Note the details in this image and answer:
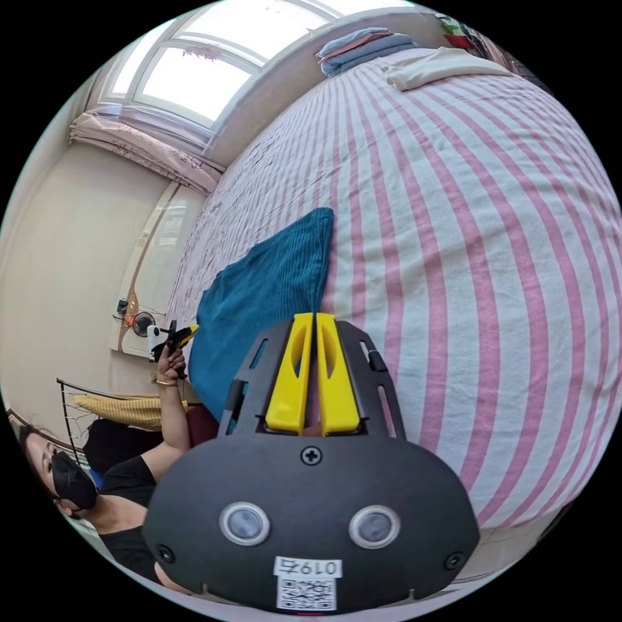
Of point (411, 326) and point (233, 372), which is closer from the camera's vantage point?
point (411, 326)

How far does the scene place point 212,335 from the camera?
18.01 inches

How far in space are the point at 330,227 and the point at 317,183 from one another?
14.4cm

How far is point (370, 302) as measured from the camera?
18.4 centimetres

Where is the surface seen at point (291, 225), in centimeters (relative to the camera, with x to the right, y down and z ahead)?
(-3.8, -15.7, 29.0)

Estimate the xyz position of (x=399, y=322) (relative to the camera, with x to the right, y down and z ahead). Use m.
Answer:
(0.079, 0.005, 0.157)

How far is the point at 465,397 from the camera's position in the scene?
0.097 m

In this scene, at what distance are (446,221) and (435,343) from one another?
112 millimetres

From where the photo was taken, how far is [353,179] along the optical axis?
0.230 meters

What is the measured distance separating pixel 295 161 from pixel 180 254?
2017mm

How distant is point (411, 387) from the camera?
0.425 ft

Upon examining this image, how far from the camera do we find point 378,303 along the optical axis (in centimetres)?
17.8

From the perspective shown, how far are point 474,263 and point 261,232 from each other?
1.412 feet

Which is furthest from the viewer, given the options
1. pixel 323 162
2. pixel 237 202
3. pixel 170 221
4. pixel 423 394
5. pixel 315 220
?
pixel 170 221

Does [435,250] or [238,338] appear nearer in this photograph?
[435,250]

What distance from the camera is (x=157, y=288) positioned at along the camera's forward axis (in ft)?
5.016

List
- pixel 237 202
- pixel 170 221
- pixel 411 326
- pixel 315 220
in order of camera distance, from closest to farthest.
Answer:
pixel 411 326
pixel 315 220
pixel 237 202
pixel 170 221

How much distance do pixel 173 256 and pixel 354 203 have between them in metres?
2.272

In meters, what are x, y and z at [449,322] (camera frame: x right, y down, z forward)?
(0.108, 0.004, 0.122)

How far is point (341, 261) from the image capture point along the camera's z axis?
22.0 cm

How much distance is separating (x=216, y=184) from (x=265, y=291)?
2.444 metres

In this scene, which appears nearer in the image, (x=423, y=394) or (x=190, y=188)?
(x=423, y=394)

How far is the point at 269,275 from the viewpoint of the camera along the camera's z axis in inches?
12.33
